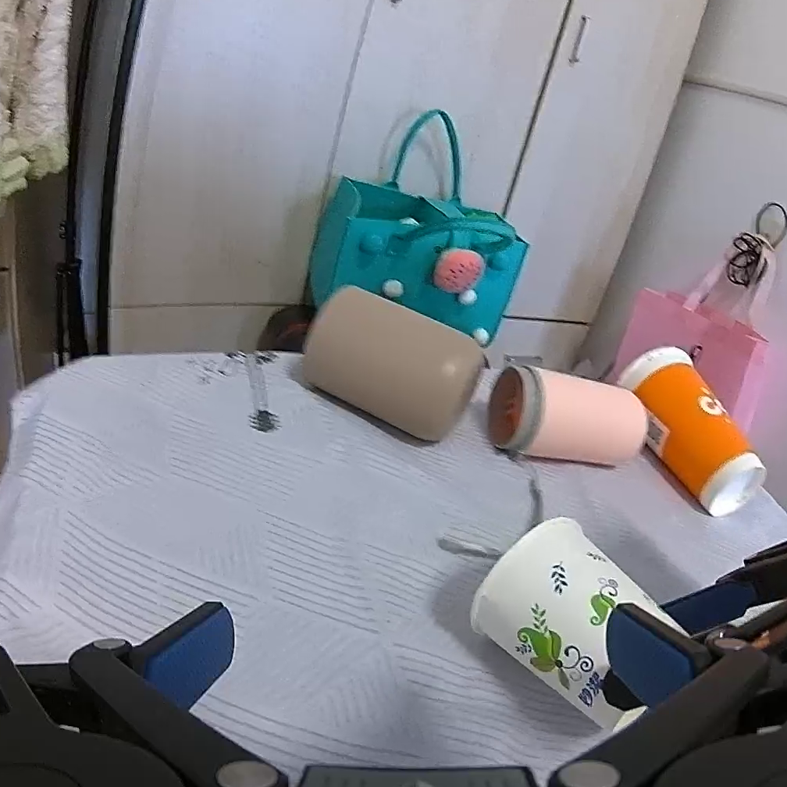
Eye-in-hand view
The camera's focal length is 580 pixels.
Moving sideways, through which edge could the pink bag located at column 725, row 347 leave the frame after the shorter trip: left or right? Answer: right
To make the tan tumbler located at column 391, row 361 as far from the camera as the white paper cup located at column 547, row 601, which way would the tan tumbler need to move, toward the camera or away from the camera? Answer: toward the camera
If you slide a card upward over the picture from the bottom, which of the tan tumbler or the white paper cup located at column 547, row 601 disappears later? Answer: the tan tumbler
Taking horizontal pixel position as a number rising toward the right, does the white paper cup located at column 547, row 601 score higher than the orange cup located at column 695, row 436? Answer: no
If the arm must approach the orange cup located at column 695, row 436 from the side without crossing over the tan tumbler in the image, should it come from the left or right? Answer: right
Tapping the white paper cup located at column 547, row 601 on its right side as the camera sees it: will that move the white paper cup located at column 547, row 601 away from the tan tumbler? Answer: no
